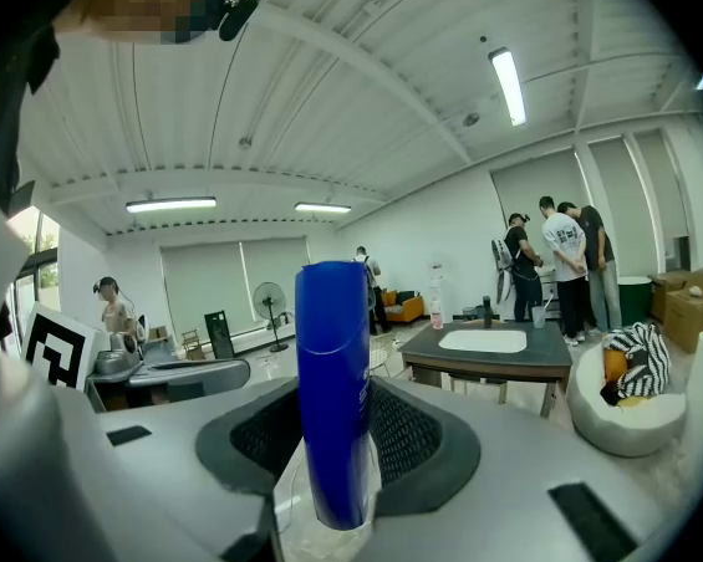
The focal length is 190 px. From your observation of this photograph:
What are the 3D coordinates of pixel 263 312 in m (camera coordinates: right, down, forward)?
(-1.821, 0.651, 3.591)

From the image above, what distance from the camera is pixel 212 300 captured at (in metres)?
3.307

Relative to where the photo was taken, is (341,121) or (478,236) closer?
(341,121)

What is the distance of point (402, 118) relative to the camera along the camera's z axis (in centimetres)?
174.9

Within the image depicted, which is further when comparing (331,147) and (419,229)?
(419,229)

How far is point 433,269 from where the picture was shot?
127.28 inches

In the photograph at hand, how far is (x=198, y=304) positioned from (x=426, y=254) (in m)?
4.714

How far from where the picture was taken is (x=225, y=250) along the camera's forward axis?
3584mm

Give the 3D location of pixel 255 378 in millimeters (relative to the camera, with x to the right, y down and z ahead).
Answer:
(-1407, 1444, 2370)

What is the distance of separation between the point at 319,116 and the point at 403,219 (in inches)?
107.44

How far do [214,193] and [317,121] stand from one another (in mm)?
1894

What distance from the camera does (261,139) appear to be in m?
1.634

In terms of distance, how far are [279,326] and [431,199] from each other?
162.55 inches

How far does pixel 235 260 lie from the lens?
3.709m

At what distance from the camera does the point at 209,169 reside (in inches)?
69.03

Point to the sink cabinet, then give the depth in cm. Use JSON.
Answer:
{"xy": [489, 342], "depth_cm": 79.7}

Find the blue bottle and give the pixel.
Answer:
(331,389)

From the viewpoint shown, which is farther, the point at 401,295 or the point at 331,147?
the point at 401,295

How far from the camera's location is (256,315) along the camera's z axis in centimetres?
387.9
